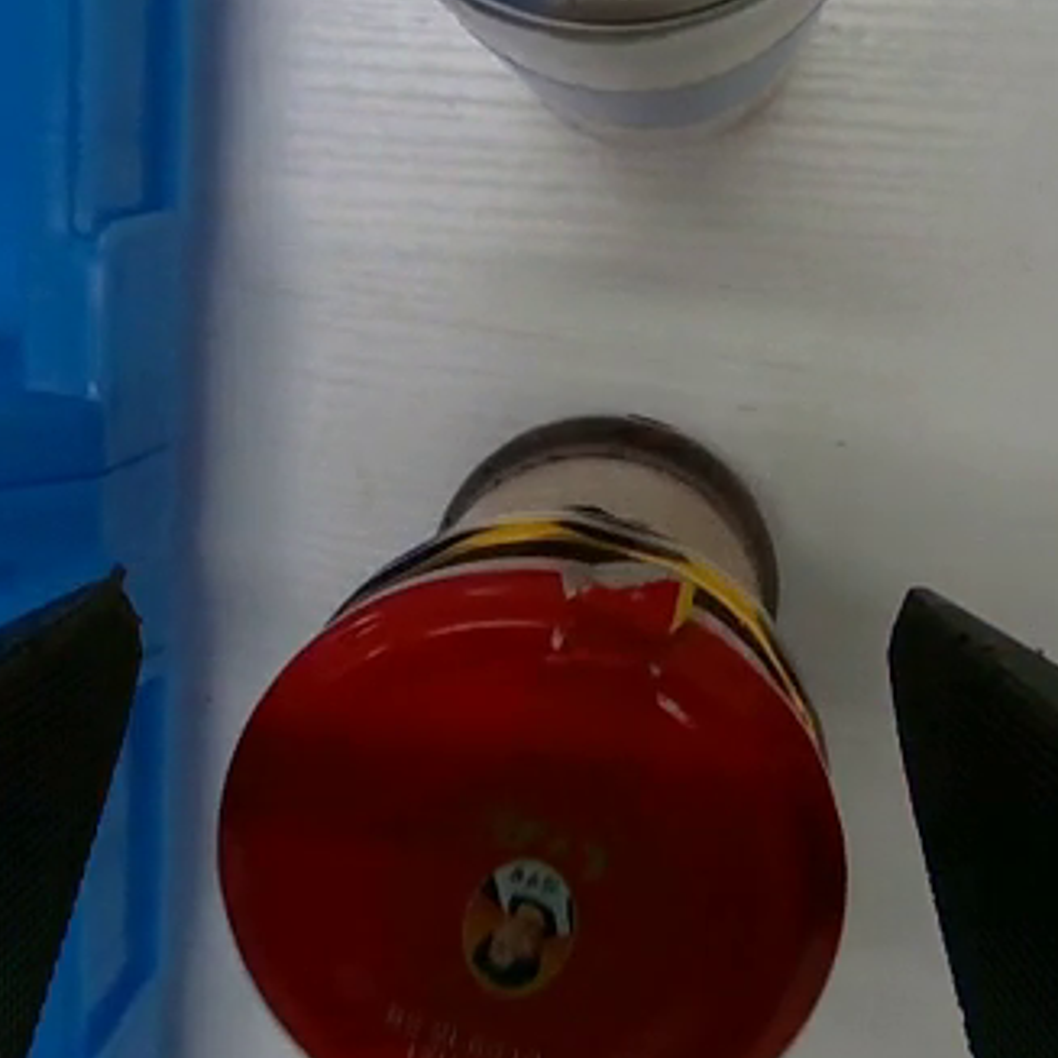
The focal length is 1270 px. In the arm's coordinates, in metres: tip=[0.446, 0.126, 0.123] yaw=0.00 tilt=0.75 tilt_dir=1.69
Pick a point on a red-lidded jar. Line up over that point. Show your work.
Red-lidded jar: pixel (535, 891)
Going straight down, the gripper lands at: (510, 613)
Offset right in the picture: about 0.007 m
Offset up in the picture: about -0.022 m
Picture right, in the arm's axes = (cos(yaw), sin(yaw)) = (cos(0.00), sin(0.00)) = (1.000, 0.000)
Picture up, in the arm's axes = (-sin(yaw), cos(yaw)) = (0.000, 1.000)
Move = offset right * picture right + offset up * picture up = 0.007 * (1.000, 0.000) + (-0.022) * (0.000, 1.000) = (0.007, -0.022) m
Goal = tip + move = (0.446, 0.126) + (0.007, -0.022) = (0.453, 0.104) m
Length of the move = sqrt(0.007^2 + (-0.022)^2) = 0.023 m
Lined up before moving (within 0.02 m)? 0.023 >= 0.02, so no
